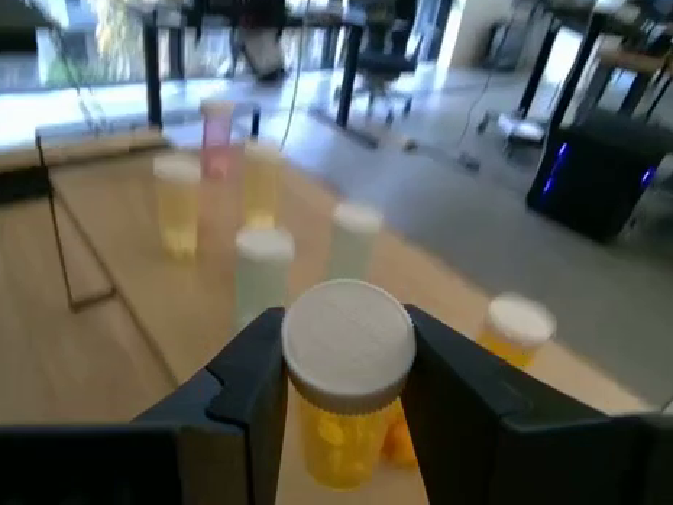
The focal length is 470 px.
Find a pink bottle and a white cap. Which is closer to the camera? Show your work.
Pink bottle: at (219, 152), depth ≈ 40.2 cm
White cap: at (346, 324), depth ≈ 9.0 cm
Comparison: 9.0 < 40.2
Closer to the camera: white cap
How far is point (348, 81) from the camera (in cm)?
327.1
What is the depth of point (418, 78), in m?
4.665
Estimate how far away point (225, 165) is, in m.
0.407
